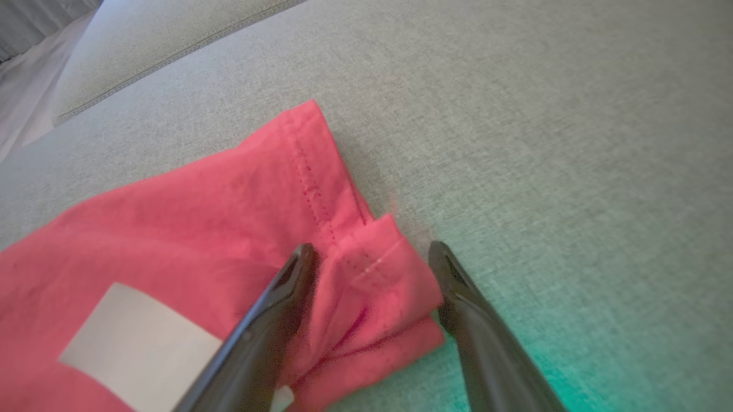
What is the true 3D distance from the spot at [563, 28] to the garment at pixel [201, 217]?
Best guess: 201 mm.
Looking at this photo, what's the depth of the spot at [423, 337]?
Around 85 mm.
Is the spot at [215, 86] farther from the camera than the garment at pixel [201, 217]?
Yes
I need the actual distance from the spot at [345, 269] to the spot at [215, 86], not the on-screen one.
Roughly 172 mm.
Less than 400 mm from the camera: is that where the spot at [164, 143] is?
Yes
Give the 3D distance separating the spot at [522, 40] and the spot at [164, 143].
Roughly 207 mm.
